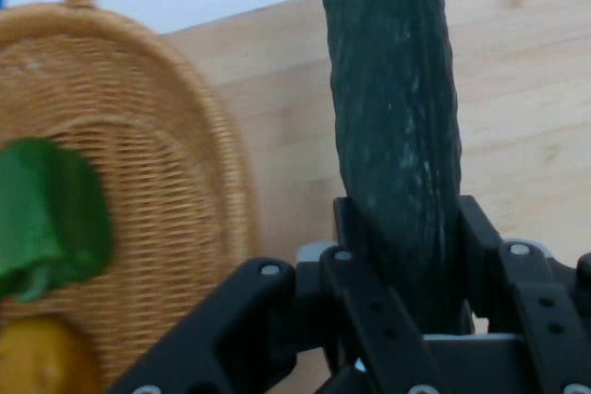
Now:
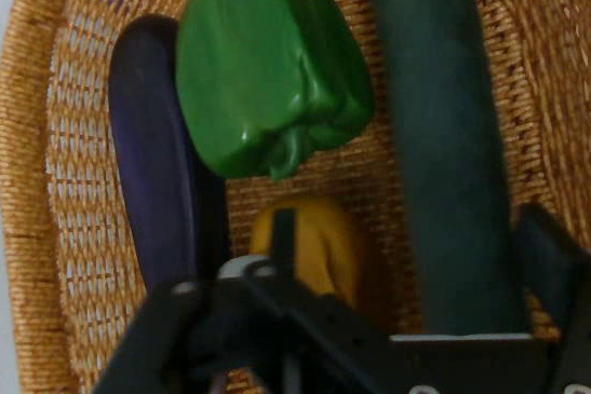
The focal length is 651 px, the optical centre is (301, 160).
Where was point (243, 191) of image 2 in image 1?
[7, 305]
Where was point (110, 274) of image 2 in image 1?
out of view
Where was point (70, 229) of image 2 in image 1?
out of view
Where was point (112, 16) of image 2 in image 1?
out of view
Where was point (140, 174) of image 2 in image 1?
out of view
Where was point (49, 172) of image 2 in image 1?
out of view
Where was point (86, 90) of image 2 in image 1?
out of view
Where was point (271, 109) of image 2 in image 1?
[16, 254]
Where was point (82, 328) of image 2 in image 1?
out of view
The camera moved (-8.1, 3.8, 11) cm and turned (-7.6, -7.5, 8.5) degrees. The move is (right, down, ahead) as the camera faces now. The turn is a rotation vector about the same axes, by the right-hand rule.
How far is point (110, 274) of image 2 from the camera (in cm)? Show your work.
Same point in image 1: out of view, so can't triangulate
Estimated depth ≈ 29.7 cm
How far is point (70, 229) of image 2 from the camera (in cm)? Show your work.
Same point in image 1: out of view, so can't triangulate
Estimated depth ≈ 29.1 cm
